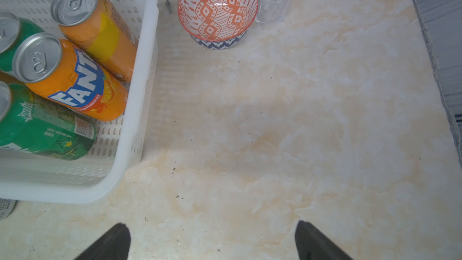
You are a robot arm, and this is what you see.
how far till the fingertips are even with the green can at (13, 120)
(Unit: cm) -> 8.6 centimetres
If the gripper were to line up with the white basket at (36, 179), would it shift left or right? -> Left
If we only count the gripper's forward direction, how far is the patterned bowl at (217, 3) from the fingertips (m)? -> 0.283 metres
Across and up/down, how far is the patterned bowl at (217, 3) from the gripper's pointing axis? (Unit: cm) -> Right by 0.4 centimetres, up by 12.5 centimetres
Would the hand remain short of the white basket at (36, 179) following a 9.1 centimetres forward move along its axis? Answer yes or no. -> No
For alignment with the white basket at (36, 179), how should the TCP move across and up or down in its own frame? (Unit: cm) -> Left by 17.9 centimetres, down by 3.7 centimetres
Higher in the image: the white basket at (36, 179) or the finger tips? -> The white basket at (36, 179)
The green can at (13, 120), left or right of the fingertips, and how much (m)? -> Left by 0.191 metres
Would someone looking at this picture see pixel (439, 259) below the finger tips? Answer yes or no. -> Yes
